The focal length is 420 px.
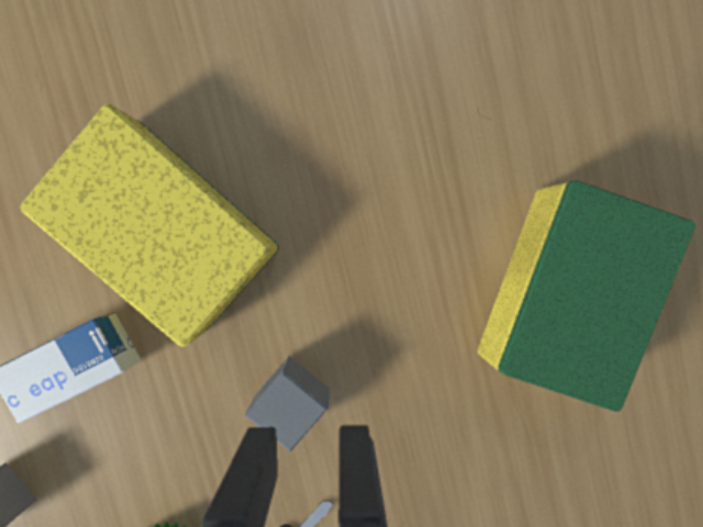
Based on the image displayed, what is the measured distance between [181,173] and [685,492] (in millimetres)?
362

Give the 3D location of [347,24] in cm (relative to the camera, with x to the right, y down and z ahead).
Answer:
(-0.3, -13.7, 24.8)

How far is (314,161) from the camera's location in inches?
9.91

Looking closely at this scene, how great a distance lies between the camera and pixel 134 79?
9.66 inches

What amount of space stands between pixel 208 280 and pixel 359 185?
103 mm

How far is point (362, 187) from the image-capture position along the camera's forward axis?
254 mm

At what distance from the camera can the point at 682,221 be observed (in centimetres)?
22.0

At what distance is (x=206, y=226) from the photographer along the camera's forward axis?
21.8 centimetres

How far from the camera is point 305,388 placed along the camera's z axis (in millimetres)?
229

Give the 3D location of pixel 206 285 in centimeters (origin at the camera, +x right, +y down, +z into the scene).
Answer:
(-7.6, 1.2, 22.0)

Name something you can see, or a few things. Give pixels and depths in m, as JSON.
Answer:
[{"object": "box", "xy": [65, 367], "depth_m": 0.231}, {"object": "sponge", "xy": [149, 224], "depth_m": 0.217}, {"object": "cube", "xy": [290, 403], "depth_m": 0.227}]

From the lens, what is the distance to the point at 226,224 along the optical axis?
0.218 metres

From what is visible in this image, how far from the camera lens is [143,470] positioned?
26.0 cm

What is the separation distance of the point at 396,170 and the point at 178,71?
0.139m
